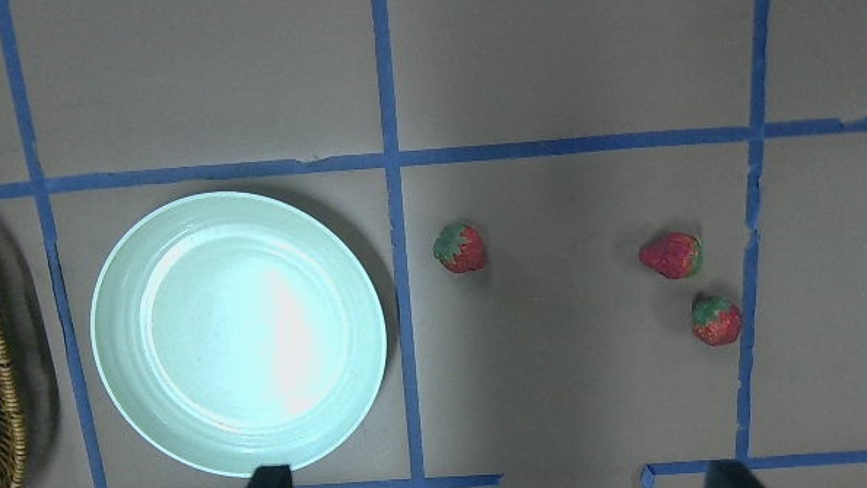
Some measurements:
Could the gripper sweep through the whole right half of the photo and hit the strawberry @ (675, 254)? yes
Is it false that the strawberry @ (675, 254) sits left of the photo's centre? yes
